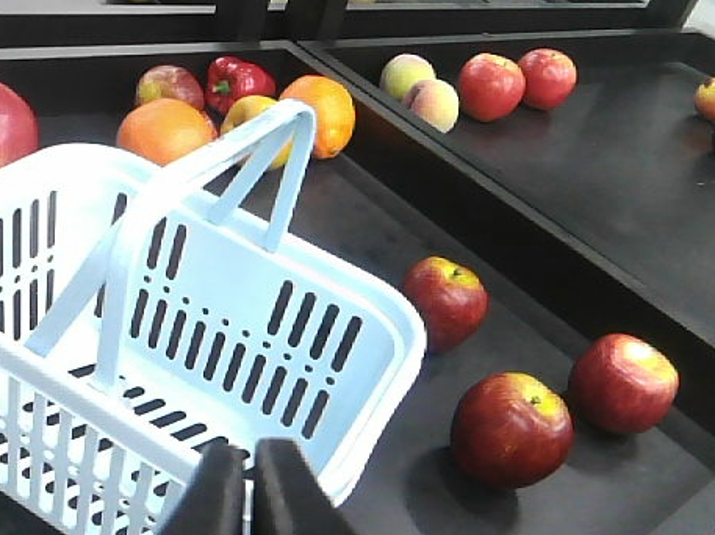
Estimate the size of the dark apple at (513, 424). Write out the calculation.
Actual size ≈ 8.2 cm
Edges: (485, 483), (537, 378)
Apparent size = √((537 - 485)² + (483 - 378)²) = 117 px
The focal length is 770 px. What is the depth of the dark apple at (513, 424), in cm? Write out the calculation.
Distance from the camera = focal length × actual size / apparent size = 770 × 8.2 / 117 = 54.0 cm
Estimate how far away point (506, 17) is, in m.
1.31
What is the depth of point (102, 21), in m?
0.92
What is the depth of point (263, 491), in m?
0.10
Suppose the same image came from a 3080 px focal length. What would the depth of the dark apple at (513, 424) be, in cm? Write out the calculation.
Distance from the camera = focal length × actual size / apparent size = 3080 × 8.2 / 117 = 215.9 cm
